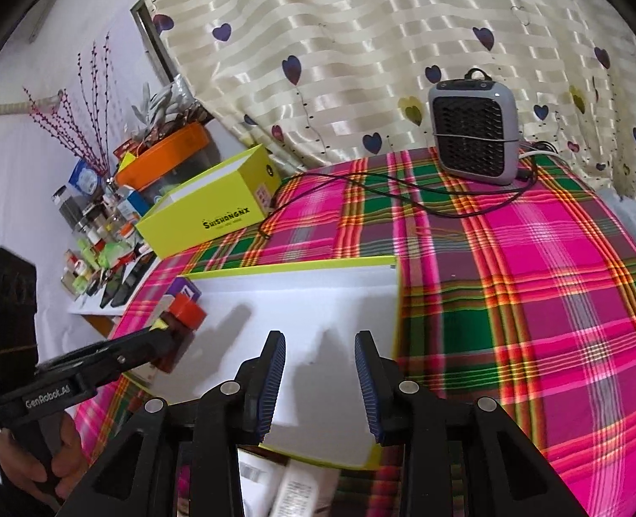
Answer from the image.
closest to cam between the spot at pixel (264, 259) and the spot at pixel (271, 77)?
the spot at pixel (264, 259)
What's the distance to the spot at pixel (271, 48) from the camera position? (in millimetres)
The camera is 401 mm from the spot at pixel (271, 48).
How far is the spot at pixel (232, 231) from where the picture was taken? (in millimetres)
The depth is 429 mm.
Distance, the spot at pixel (268, 395) to the spot at pixel (264, 259)? (in millimetres)
Looks like 254 mm.
How far into the scene is the spot at pixel (268, 395), counting from the camera? (in millimetres)
About 79 mm.
What distance separates the spot at pixel (446, 254) from the spot at pixel (232, 231)? (in millimetres)
I get 340 mm.
